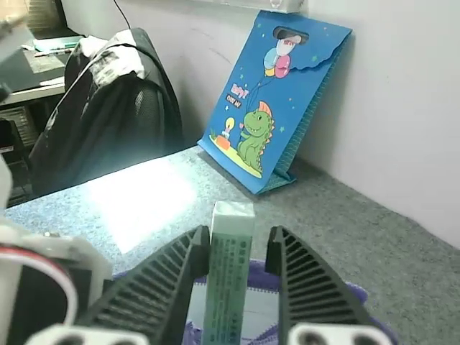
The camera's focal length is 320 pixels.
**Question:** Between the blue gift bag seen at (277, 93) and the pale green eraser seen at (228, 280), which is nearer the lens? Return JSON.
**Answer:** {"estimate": "pale green eraser"}

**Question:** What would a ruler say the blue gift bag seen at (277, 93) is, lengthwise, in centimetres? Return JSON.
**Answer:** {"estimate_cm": 27.6}

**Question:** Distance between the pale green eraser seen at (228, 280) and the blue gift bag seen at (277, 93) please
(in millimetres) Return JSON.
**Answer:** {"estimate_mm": 423}

